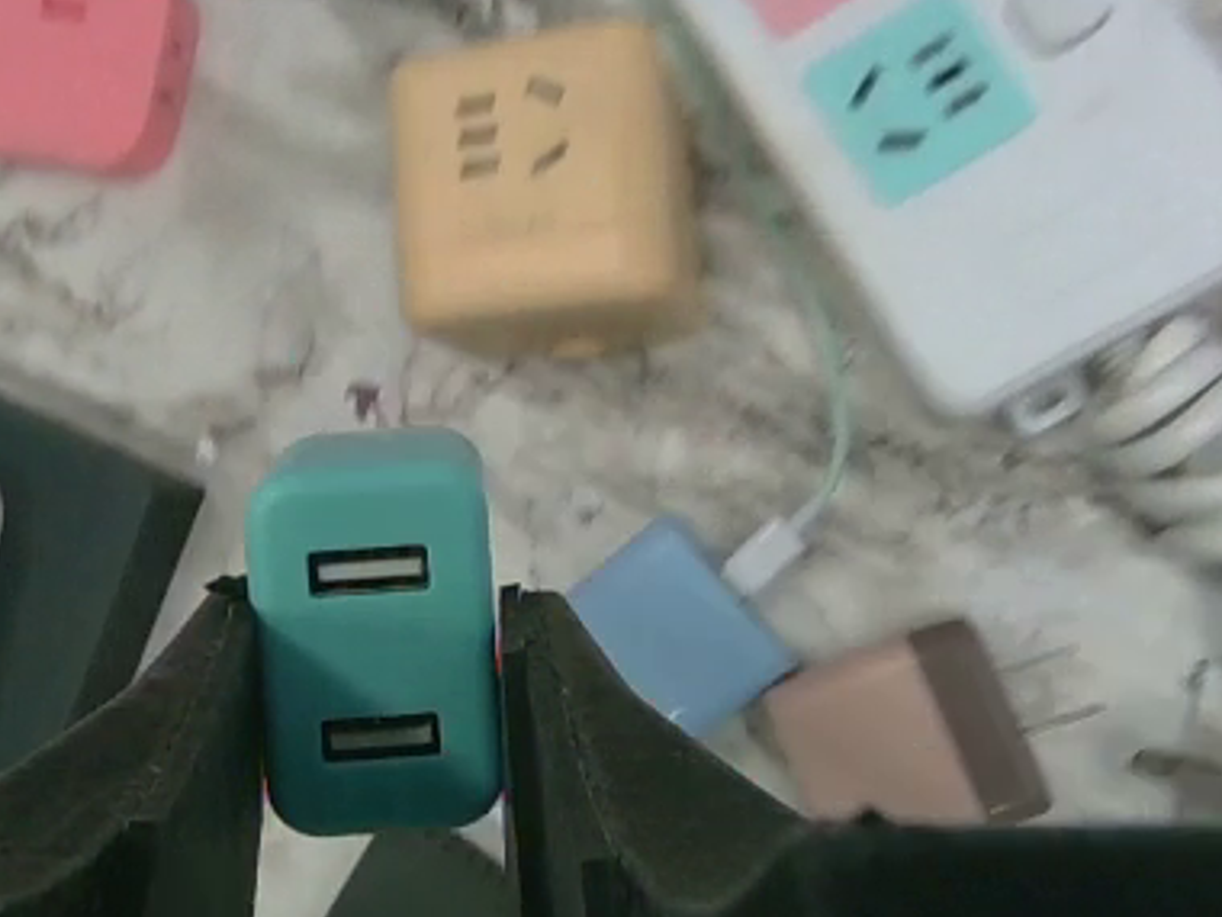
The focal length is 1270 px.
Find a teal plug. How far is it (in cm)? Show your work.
Position in the image: (368, 545)
Edge pixels: (262, 640), (493, 622)
Apparent size = sqrt((493 - 262)^2 + (640 - 622)^2) = 232 px
Physical size: about 2.4 cm
Depth = focal length * physical size / apparent size = 1270 * 2.4 / 232 = 13.1 cm
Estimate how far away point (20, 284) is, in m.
0.351
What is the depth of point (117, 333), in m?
0.340
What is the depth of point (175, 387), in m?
0.333
